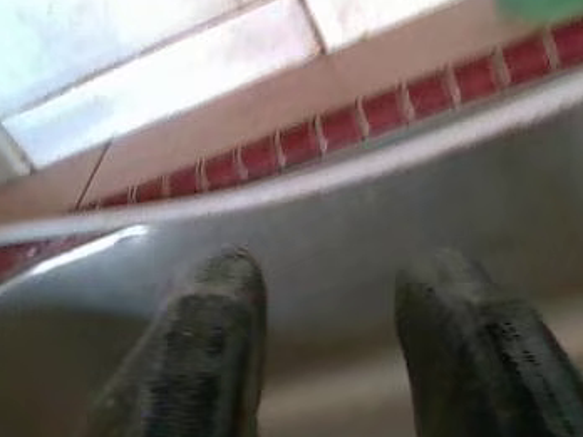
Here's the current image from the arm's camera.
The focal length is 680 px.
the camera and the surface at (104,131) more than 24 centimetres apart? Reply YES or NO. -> YES.
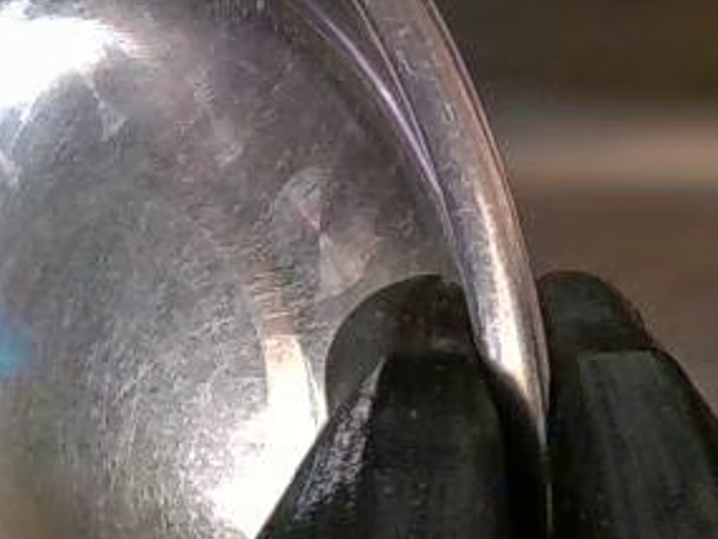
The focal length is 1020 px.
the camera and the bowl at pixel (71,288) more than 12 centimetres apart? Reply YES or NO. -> YES.
